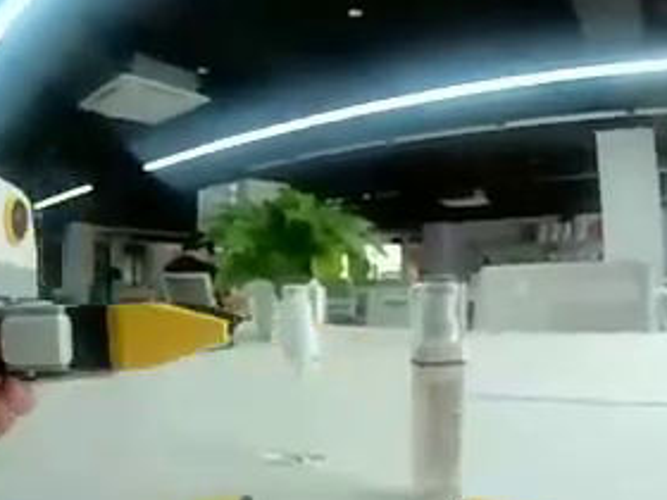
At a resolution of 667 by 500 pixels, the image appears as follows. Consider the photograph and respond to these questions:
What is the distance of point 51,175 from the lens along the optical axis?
16.783ft

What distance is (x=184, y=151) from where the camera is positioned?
504.0cm

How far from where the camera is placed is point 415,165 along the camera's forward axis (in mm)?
5408

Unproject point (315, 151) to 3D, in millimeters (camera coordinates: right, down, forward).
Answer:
(-190, -1024, 5190)

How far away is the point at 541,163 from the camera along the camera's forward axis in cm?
513.3

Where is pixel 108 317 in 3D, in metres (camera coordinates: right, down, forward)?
(-0.097, 0.029, 0.202)

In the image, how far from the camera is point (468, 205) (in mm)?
5303

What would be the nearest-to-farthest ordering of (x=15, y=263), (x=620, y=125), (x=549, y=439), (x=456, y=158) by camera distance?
1. (x=15, y=263)
2. (x=549, y=439)
3. (x=620, y=125)
4. (x=456, y=158)

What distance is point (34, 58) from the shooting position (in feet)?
10.773

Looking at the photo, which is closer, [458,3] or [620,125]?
[458,3]

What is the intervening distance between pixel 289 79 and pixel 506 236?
111.56 inches

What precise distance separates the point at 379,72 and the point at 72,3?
239.5 centimetres

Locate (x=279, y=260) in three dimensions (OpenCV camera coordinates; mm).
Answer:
(-103, 20, 969)

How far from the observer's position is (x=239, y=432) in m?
0.402

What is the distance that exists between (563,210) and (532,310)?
4.369m

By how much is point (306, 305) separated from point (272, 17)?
328.2cm

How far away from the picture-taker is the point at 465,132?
4.791 metres

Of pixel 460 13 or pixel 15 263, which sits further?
pixel 460 13

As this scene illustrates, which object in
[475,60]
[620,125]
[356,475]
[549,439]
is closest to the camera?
[356,475]

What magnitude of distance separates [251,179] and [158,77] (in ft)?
6.483

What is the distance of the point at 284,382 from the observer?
0.633 metres

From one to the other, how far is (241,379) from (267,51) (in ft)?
11.157

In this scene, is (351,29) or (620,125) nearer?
(351,29)
